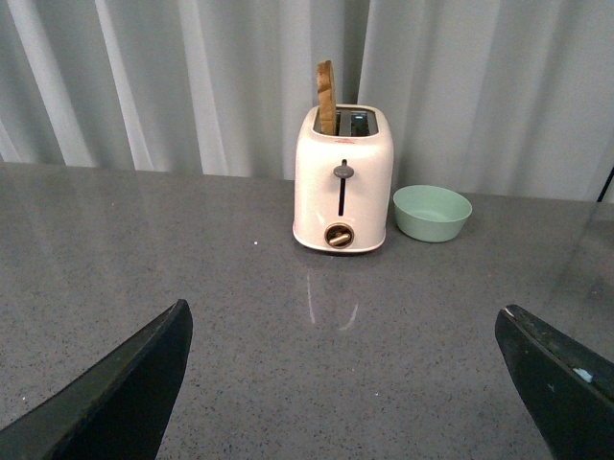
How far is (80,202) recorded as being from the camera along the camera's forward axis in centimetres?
68.5

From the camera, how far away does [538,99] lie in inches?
25.46

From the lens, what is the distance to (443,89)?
64.8 centimetres

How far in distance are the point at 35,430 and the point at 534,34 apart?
75.7cm

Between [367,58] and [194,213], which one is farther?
[194,213]

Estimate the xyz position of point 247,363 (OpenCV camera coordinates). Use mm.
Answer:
(-59, 129, 386)

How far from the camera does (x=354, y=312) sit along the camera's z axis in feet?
1.484

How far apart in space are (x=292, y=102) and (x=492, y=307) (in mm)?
468

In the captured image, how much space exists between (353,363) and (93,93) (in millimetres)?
710

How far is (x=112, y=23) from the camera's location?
0.630m

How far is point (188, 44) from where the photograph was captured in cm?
64.6

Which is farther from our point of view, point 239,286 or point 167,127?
point 167,127

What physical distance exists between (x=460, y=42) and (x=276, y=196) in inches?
15.58

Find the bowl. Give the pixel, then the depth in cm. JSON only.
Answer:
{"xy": [433, 211], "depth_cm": 65.6}

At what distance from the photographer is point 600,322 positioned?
0.444 m

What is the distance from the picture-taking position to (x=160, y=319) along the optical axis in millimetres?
89

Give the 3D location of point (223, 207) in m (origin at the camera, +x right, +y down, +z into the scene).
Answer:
(-0.147, -0.049, 0.675)

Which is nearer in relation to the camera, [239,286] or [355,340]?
[355,340]

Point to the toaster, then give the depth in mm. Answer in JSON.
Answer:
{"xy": [342, 181], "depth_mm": 472}
